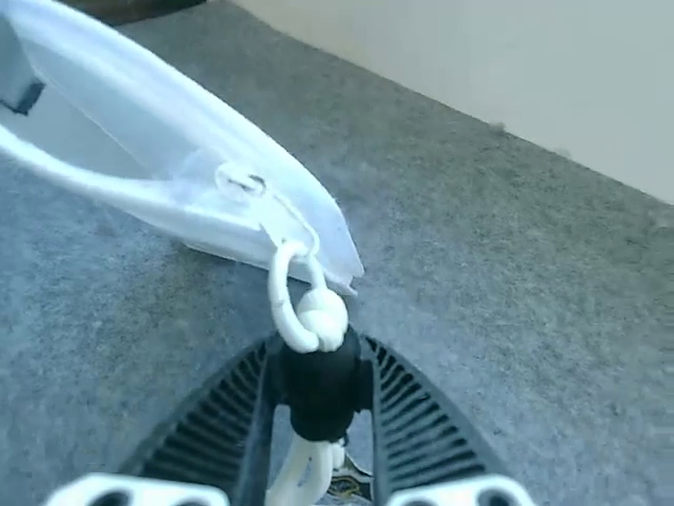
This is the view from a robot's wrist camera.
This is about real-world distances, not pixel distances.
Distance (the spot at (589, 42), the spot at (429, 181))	6.6 inches
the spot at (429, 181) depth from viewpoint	15.7 inches
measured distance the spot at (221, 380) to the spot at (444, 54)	17.9 inches
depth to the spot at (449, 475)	3.1 inches
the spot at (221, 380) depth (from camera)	4.1 inches
